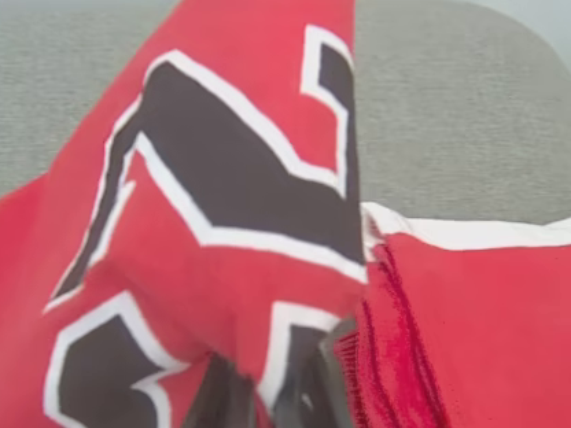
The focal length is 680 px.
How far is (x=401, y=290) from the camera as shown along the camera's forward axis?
0.713 ft

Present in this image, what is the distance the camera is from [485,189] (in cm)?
32.5

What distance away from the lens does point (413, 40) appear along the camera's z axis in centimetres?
38.5

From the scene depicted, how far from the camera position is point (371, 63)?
1.194ft

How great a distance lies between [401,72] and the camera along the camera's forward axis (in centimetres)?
36.5

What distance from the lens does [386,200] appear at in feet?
1.009

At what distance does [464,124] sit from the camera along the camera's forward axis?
351 millimetres

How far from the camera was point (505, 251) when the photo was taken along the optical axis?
0.258 metres

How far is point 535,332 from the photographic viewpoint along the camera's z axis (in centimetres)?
23.4
